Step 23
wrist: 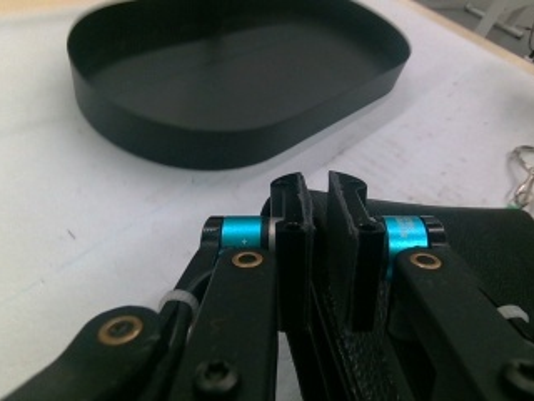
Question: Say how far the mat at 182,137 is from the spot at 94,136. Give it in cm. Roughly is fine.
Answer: 6

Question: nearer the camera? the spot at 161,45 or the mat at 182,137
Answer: mat at 182,137

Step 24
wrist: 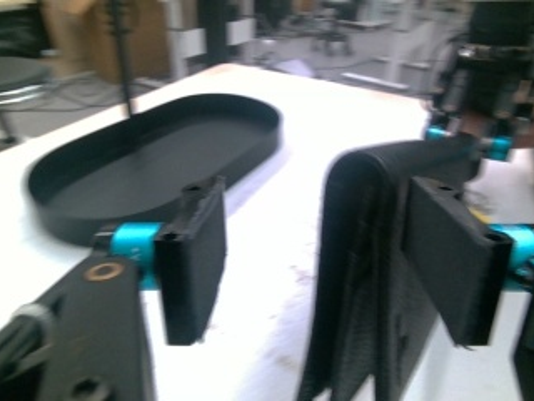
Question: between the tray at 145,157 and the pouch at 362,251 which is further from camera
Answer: tray

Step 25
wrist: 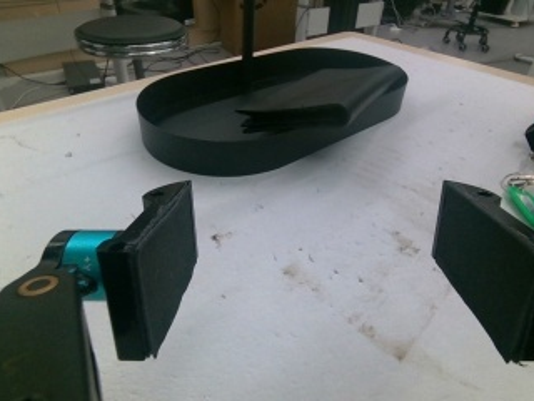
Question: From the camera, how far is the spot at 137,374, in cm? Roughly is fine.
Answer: 16

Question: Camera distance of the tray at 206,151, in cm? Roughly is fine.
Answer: 26

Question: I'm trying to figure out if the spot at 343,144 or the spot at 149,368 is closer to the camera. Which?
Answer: spot at 149,368

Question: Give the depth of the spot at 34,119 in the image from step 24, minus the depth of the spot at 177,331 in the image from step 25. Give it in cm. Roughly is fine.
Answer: 180

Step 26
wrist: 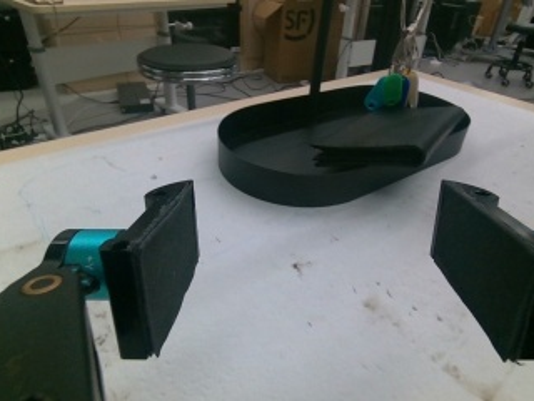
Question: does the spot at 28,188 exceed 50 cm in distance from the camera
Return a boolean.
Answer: False

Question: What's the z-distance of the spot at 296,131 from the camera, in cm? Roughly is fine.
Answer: 40

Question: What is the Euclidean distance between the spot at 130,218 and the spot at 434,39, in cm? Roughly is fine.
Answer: 384

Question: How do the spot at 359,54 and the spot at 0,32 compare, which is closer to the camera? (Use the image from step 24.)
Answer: spot at 0,32

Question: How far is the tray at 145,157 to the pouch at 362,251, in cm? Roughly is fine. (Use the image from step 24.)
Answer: 35

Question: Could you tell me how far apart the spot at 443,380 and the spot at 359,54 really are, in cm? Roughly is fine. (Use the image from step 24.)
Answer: 363

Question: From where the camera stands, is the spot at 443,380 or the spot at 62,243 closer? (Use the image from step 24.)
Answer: spot at 443,380

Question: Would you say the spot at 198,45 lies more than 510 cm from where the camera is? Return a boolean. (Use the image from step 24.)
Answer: False

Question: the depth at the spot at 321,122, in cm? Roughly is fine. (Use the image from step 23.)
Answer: 25

